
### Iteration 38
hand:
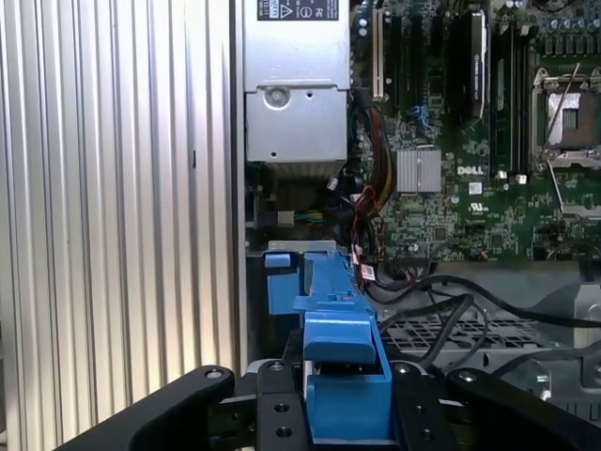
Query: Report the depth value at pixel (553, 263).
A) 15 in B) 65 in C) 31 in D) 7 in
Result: A)
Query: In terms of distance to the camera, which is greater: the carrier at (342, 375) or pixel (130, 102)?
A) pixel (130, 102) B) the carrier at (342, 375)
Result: A)

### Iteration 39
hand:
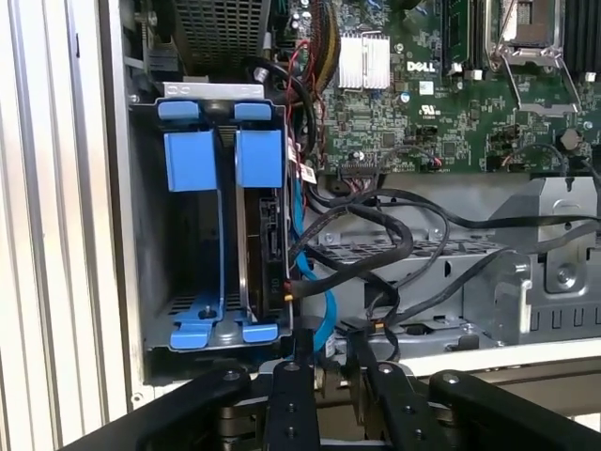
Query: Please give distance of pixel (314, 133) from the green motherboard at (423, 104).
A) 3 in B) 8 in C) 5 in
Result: C)
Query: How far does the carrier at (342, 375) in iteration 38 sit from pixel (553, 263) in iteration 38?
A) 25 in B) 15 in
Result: B)
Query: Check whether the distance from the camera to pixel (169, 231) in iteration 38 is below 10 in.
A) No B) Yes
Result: A)
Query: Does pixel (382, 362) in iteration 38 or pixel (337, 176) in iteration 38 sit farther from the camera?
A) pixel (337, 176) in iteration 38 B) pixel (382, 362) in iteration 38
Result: A)
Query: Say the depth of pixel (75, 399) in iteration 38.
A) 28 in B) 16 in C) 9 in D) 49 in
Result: B)
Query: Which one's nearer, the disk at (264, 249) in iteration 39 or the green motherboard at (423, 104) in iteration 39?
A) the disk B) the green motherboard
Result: A)
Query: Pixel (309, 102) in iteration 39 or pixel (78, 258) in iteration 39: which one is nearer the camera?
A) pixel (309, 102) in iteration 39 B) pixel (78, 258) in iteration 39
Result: A)
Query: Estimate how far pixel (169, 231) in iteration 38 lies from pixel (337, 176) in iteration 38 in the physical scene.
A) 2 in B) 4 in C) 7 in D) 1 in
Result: C)
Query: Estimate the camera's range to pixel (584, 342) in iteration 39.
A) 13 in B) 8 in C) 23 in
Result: B)
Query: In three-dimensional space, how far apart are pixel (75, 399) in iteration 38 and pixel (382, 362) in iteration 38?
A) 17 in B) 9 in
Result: A)
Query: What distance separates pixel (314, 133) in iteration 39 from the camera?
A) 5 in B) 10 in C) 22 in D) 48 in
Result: B)
